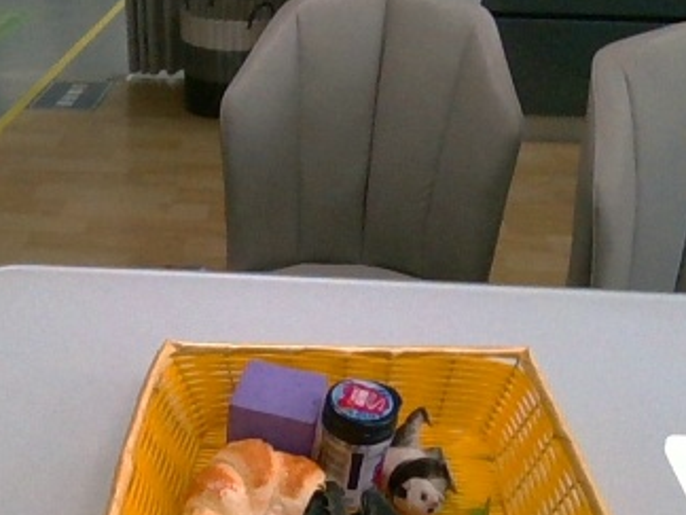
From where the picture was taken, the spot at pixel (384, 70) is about 1.31 m away.
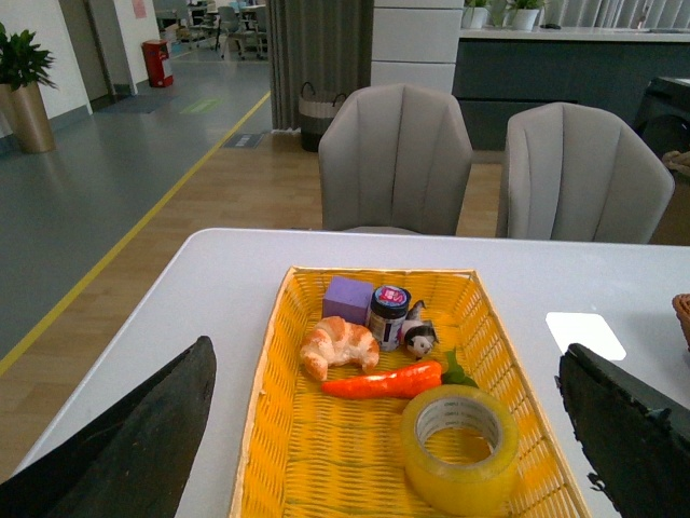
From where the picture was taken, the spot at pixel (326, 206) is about 1.37 m away.
